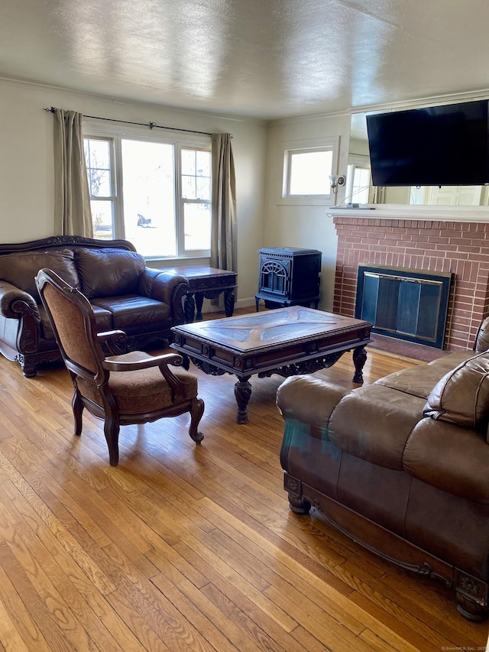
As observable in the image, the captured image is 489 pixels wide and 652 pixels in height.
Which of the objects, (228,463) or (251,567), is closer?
(251,567)

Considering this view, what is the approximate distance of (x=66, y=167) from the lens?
4809 mm

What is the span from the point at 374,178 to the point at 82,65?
9.80 feet

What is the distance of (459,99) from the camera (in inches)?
180

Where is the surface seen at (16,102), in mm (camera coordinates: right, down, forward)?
(-2116, -2069, 4500)

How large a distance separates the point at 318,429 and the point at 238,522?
2.01 ft

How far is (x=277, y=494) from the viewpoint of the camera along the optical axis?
243 cm

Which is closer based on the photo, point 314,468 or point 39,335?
point 314,468

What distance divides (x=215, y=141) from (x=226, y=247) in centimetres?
130

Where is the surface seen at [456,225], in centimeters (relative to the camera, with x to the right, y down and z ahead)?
(205, -97, 468)

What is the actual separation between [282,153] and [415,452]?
5.50 m

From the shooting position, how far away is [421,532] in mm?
1693

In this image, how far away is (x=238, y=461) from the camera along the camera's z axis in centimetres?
274

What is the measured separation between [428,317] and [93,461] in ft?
11.9

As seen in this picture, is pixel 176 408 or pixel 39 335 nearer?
pixel 176 408

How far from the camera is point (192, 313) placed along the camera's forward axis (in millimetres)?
5035

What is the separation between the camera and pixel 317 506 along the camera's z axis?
6.92 feet

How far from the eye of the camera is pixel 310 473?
208 cm

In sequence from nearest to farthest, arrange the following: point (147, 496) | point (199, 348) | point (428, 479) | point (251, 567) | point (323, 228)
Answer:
point (428, 479)
point (251, 567)
point (147, 496)
point (199, 348)
point (323, 228)

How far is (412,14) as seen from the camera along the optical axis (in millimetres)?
2688

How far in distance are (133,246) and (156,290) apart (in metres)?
0.86

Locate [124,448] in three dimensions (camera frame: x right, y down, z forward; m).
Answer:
(-0.71, 0.72, 2.86)

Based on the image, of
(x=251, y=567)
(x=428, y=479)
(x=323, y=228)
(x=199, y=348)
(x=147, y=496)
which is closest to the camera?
(x=428, y=479)
